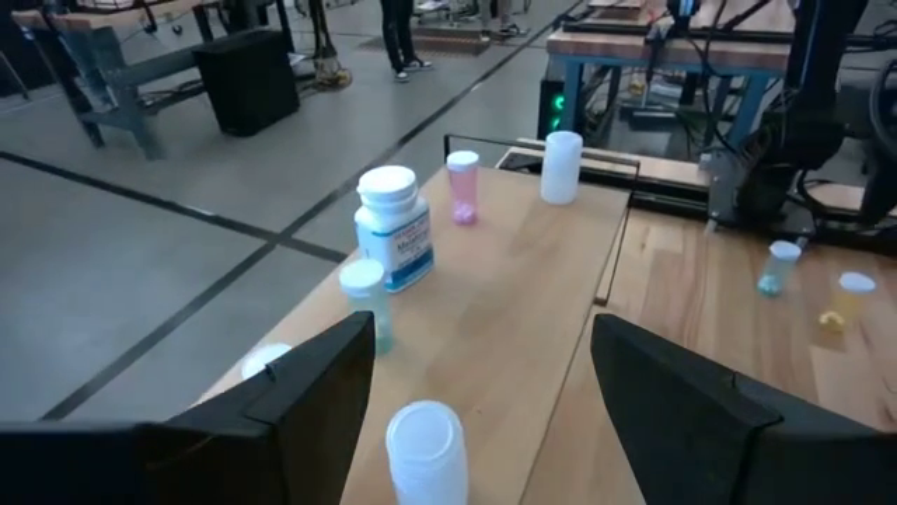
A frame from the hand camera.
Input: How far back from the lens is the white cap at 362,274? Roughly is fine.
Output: roughly 26 centimeters
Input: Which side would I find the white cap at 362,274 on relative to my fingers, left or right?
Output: left
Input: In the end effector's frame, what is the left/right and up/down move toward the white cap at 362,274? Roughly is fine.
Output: left: 6 centimeters and down: 4 centimeters
